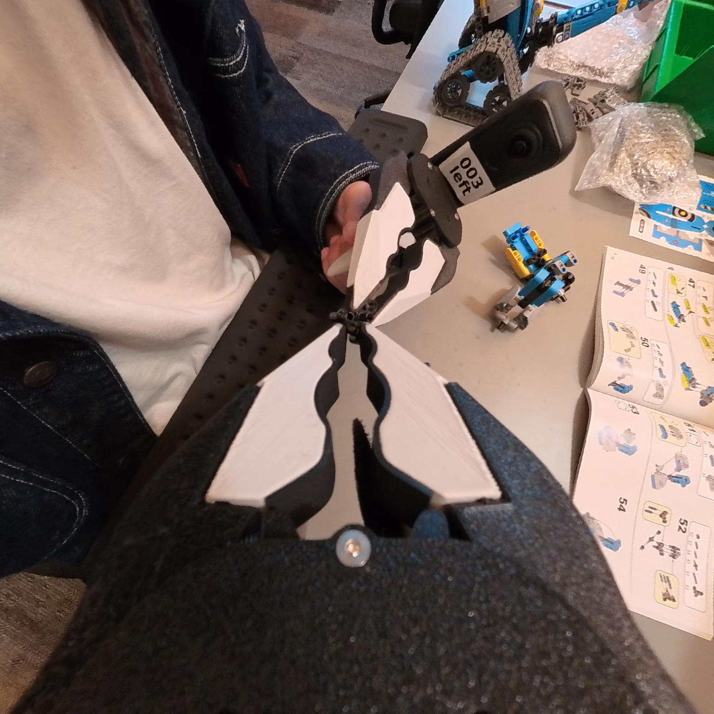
**Question:** the camera and the surface at (530, 504) less than 3.2 inches apart? Return a boolean.
**Answer:** true

**Question:** By what amount is the surface at (251, 51) deeper than the surface at (354, 694)? Measure in inches. A rough figure will do. Write numbers in words.
**Answer:** eight inches

**Question:** So how far is the surface at (521, 406) from the surface at (530, 504)? Measure in inches. A rough figure will do. Write numbers in words.
**Answer:** eleven inches

